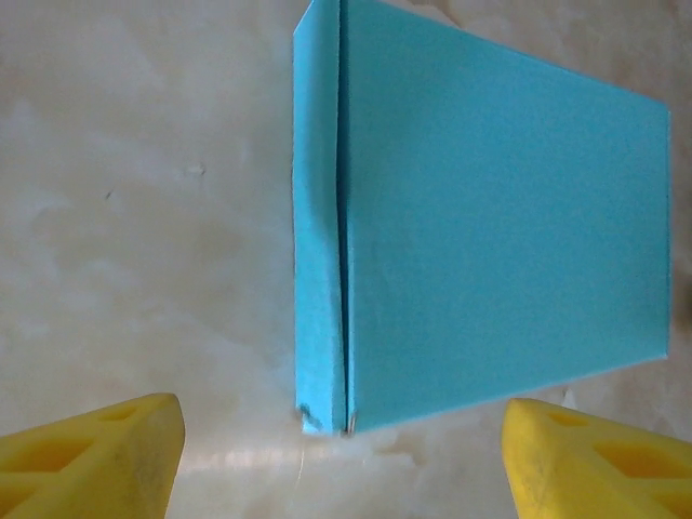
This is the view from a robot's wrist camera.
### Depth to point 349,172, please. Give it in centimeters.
About 12.3 centimeters.

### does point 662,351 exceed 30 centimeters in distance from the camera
no

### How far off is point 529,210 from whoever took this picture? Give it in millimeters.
I'd say 163 millimeters.

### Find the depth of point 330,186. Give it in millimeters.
The depth is 124 millimeters.

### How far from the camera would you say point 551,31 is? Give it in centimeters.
About 21.6 centimeters from the camera.

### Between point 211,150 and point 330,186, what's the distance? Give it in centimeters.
Roughly 4.0 centimeters.

